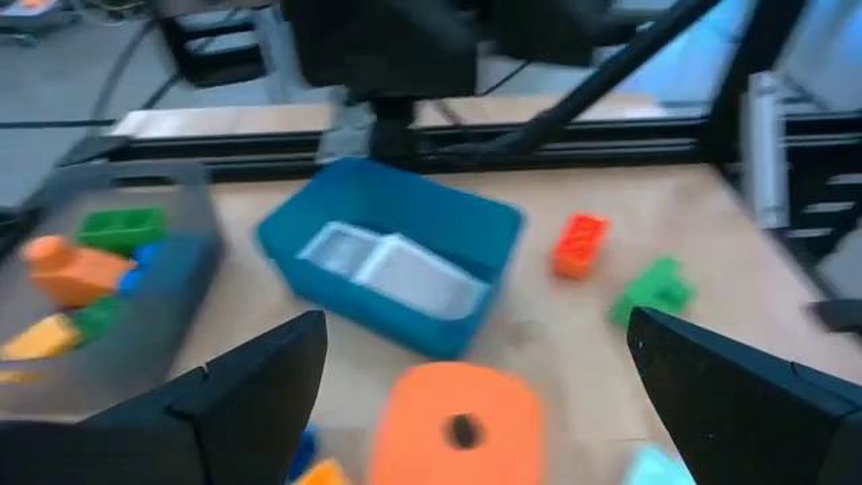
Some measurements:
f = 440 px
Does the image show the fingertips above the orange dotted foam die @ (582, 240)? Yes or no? No.
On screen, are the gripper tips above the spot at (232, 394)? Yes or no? Yes.
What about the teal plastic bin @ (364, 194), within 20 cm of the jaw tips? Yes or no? no
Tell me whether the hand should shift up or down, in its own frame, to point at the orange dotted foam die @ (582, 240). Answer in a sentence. Go down.
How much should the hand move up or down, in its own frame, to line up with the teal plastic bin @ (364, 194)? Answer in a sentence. Move the gripper 3.9 cm down.
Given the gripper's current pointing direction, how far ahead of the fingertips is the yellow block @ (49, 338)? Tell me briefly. About 16.8 cm.
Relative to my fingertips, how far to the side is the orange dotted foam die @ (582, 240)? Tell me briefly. Something like 12.0 cm to the right.
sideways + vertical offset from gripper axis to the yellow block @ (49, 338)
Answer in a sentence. Move the gripper 28.4 cm to the left and 11.0 cm down.
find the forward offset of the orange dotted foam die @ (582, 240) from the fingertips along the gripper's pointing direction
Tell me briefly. 26.8 cm more.
